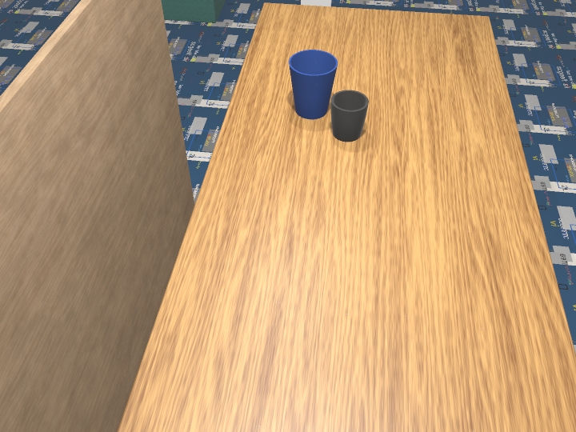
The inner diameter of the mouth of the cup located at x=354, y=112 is 2 inches.
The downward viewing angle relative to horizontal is 46 degrees.
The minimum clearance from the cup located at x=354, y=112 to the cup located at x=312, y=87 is 1 inch.
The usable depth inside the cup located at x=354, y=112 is 3 inches.
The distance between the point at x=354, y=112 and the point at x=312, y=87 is 4 inches.
